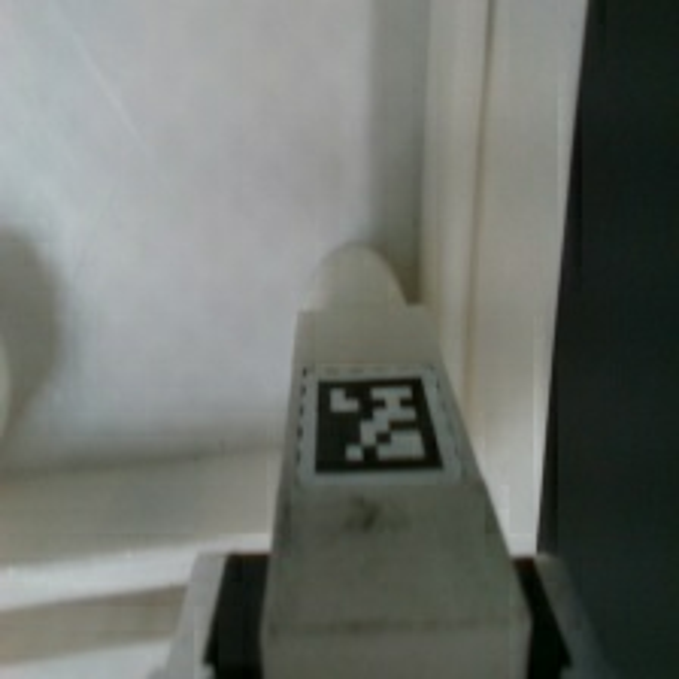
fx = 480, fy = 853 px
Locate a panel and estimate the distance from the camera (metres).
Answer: (183, 244), 0.135 m
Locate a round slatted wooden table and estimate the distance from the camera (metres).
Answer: No round slatted wooden table in view, so I can't say.
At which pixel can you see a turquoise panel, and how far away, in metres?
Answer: The camera can't see the turquoise panel from here.
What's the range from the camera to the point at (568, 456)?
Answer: 0.162 m
